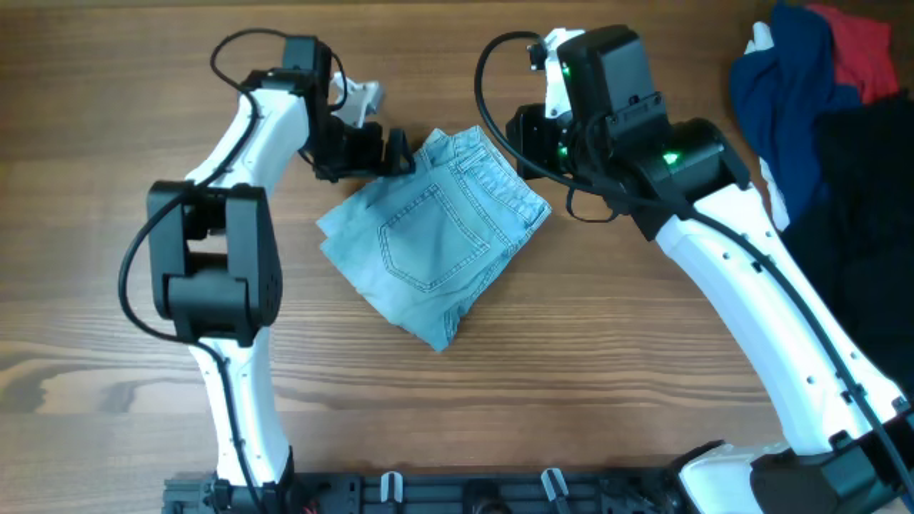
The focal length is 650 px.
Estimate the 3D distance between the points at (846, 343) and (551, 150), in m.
0.29
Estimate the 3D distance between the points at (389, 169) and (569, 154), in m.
0.32
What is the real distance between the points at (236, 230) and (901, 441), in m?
0.50
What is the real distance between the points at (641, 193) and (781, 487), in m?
0.22
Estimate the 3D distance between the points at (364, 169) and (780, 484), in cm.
58.3
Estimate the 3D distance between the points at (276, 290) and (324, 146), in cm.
27.9
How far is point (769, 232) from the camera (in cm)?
44.4
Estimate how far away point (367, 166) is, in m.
0.83
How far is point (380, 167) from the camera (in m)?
0.85
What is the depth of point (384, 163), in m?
0.85
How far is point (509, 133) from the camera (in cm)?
70.2
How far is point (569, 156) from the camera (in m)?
0.58
